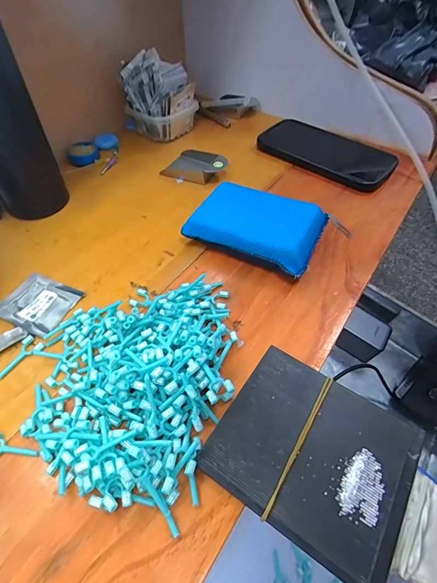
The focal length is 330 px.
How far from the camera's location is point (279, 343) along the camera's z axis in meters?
0.244

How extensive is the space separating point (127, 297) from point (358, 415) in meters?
0.193

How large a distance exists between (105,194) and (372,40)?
19.99 inches

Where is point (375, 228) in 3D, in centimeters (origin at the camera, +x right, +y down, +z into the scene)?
(15.6, -6.2, 32.6)

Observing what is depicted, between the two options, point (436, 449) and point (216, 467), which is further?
point (436, 449)

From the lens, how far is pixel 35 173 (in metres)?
0.320

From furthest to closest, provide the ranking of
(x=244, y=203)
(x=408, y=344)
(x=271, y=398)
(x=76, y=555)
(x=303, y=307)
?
(x=408, y=344) → (x=244, y=203) → (x=303, y=307) → (x=271, y=398) → (x=76, y=555)

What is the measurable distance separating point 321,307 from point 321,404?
0.274 ft

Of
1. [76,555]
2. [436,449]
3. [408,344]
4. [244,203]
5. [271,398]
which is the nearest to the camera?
[76,555]

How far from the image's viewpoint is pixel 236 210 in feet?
0.978

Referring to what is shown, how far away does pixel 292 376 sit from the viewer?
225mm

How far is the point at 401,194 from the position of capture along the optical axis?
0.359 m

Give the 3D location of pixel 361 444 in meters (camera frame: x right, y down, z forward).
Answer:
(0.086, 0.092, 0.198)

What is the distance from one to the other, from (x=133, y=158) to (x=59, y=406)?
0.316 meters

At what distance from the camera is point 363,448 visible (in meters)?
0.196

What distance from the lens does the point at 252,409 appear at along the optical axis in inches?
8.28

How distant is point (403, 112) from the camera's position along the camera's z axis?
0.383 metres

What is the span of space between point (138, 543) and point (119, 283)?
7.25 inches

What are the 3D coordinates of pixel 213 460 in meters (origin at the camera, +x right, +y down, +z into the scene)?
(-0.003, 0.098, 0.191)

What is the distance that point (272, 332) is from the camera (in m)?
0.249

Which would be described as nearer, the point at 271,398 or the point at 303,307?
the point at 271,398

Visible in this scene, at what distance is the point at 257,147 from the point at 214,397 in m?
0.336

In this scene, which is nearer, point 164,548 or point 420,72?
point 164,548
